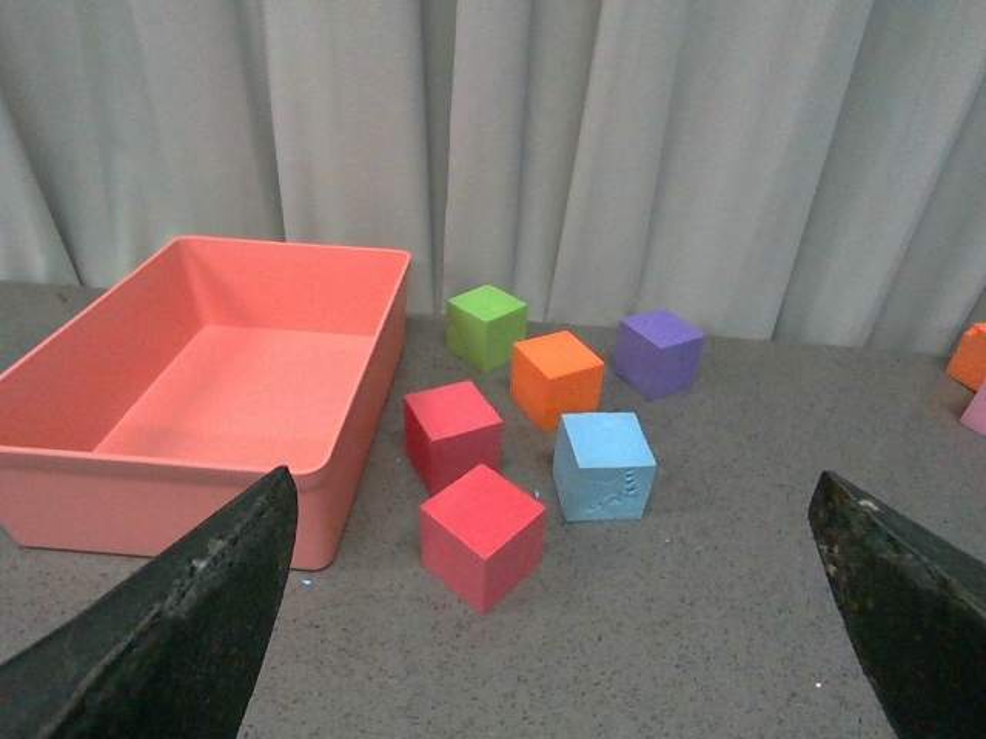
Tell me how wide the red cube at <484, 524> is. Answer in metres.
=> 0.081
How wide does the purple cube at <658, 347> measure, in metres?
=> 0.080
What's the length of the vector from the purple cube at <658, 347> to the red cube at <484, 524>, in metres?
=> 0.274
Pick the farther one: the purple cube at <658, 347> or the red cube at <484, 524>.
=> purple cube
